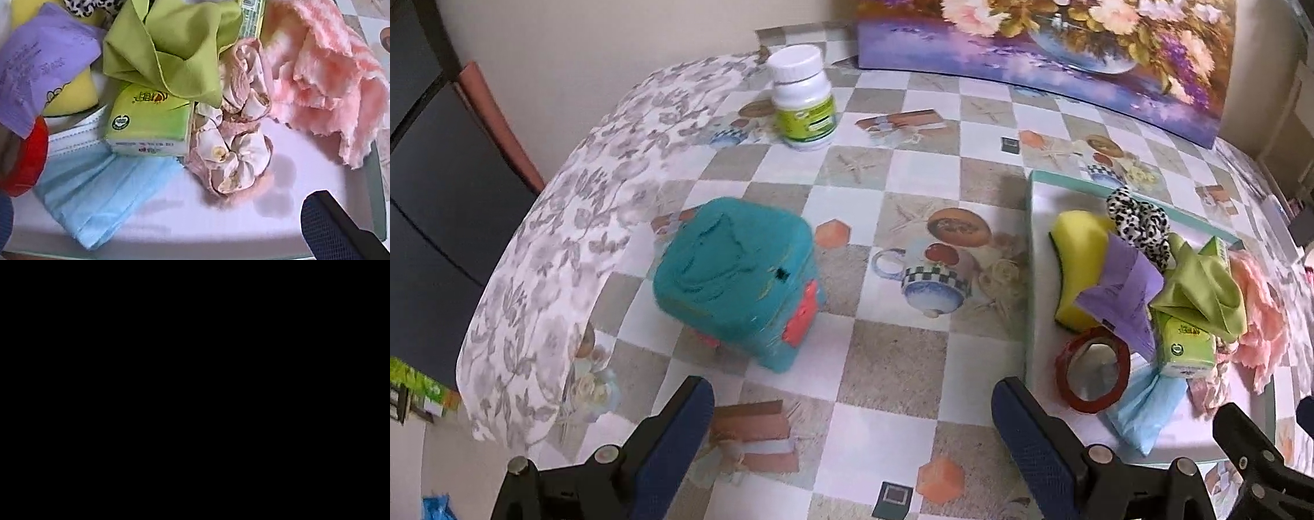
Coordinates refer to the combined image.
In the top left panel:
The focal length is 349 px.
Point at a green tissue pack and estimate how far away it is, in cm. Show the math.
Pixel: (148, 126)
Edges: (109, 116), (189, 126)
Span in the image = sqrt((189 - 109)^2 + (126 - 116)^2) = 81 px
Real span: about 4.8 cm
Depth = focal length * real span / span in the image = 349 * 4.8 / 81 = 20.7 cm
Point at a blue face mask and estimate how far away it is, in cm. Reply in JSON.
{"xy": [102, 194], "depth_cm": 19.7}
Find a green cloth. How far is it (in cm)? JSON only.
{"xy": [176, 44], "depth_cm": 19.4}
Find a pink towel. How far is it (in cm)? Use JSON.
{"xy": [323, 58], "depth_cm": 20.5}
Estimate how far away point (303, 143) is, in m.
0.235
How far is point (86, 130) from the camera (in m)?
0.212
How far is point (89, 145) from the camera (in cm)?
21.2
